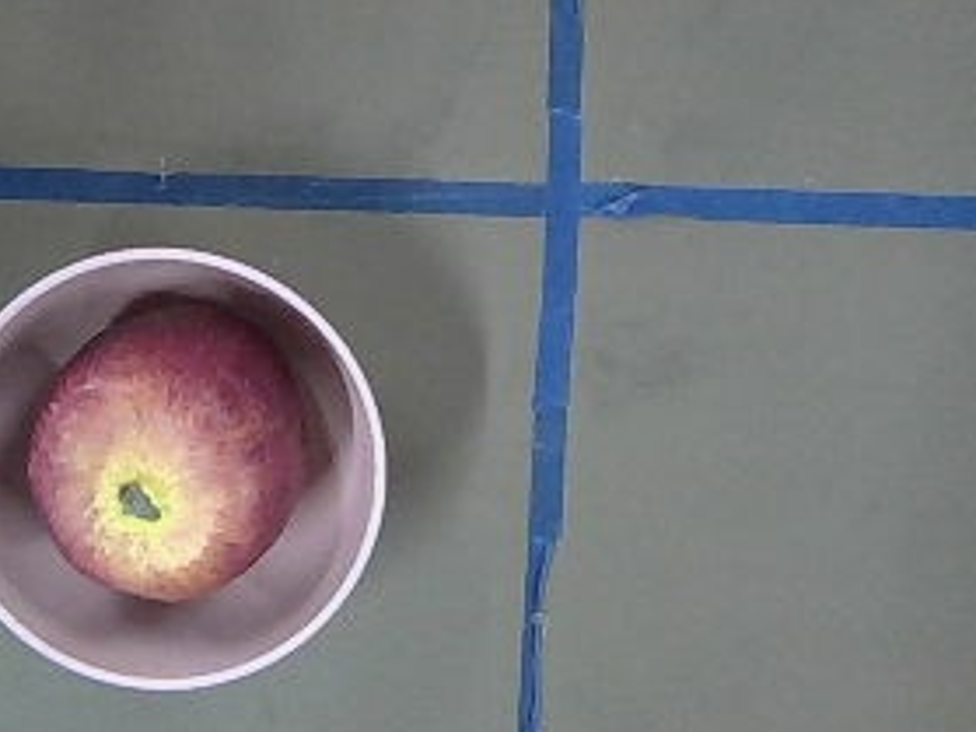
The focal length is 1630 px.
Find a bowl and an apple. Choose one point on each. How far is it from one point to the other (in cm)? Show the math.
Bowl: at (99, 632), depth ≈ 44.7 cm
Apple: at (169, 429), depth ≈ 41.8 cm
Difference across the image ≈ 6.4 cm
Depth difference = 44.7 − 41.8 = 2.9 cm
Distance = √(difference across the image² + depth difference²) = √(6.4² + 2.9²) = 7.0 cm
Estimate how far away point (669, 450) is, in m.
0.480
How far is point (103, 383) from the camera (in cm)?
42.3
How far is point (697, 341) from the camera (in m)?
0.477
